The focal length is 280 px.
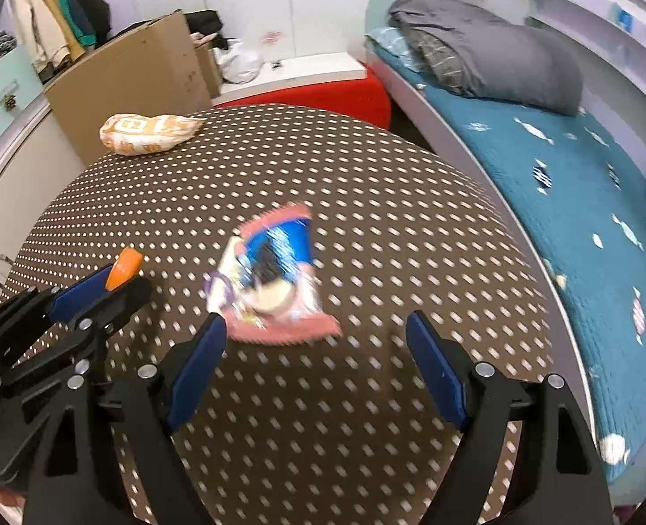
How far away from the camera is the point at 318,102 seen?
104.5cm

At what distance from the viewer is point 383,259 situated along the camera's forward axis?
6.55 inches

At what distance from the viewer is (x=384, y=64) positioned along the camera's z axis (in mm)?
1009

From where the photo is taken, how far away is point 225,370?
0.452ft

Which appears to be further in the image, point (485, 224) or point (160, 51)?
point (160, 51)

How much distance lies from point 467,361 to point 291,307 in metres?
0.086

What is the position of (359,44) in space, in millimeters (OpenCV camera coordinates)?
(201, -1126, 1103)

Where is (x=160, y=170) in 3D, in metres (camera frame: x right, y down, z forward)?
(-0.163, -0.090, 0.230)

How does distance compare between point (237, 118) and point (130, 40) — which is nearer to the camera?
point (237, 118)

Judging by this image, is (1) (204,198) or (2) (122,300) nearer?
(2) (122,300)

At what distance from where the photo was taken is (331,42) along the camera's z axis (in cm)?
107.8

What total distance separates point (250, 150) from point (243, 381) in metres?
0.191

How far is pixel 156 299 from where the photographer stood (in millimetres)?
161

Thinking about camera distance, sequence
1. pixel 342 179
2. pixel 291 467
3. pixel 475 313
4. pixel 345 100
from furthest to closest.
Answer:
pixel 345 100
pixel 342 179
pixel 475 313
pixel 291 467

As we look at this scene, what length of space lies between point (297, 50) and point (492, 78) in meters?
0.947

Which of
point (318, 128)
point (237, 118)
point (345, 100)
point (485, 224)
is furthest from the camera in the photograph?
point (345, 100)

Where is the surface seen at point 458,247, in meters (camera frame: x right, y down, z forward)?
(0.089, -0.009, 0.166)

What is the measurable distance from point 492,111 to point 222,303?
40.98 inches

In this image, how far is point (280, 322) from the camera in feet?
0.440

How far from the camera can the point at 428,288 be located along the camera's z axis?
0.154m

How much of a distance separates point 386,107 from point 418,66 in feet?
0.910

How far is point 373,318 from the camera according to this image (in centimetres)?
14.9

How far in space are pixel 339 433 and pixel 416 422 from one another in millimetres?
39
